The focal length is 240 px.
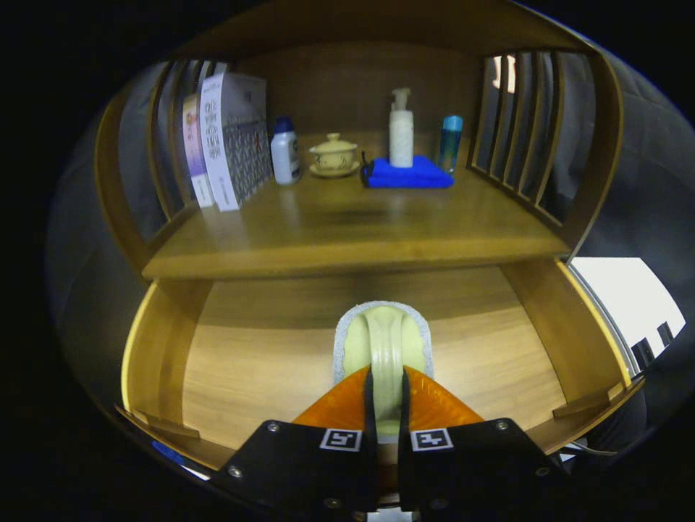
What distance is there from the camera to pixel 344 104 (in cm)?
36.9

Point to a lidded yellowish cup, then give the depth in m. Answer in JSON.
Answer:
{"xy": [333, 154], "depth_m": 0.338}

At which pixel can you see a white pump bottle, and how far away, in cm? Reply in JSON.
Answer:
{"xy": [401, 130], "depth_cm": 34.2}

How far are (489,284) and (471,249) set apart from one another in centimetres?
15.8

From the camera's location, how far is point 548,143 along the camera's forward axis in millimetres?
197

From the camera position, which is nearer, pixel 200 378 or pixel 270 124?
pixel 200 378

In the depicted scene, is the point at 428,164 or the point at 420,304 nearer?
the point at 420,304

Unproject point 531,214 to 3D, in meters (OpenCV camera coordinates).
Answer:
(0.266, -0.085, 0.268)

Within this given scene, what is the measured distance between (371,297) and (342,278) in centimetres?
6.0

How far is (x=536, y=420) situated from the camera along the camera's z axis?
0.138m

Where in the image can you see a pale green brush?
(386,340)

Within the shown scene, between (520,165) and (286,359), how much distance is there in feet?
1.503

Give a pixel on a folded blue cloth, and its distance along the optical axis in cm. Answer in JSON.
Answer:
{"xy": [409, 175], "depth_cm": 33.4}

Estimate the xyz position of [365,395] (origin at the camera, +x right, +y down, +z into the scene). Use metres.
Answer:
(0.006, 0.076, 0.100)

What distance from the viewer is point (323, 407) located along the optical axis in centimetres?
8.9

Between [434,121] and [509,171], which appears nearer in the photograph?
[509,171]

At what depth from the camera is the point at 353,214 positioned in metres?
0.273

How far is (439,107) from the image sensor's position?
362 mm

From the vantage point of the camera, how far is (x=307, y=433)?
62 millimetres

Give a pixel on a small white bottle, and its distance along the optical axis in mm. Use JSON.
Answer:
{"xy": [284, 152], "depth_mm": 323}

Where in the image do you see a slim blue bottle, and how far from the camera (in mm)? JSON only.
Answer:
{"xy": [449, 142], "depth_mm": 341}

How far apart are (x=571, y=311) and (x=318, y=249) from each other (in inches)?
11.63

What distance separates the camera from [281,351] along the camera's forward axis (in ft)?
0.842
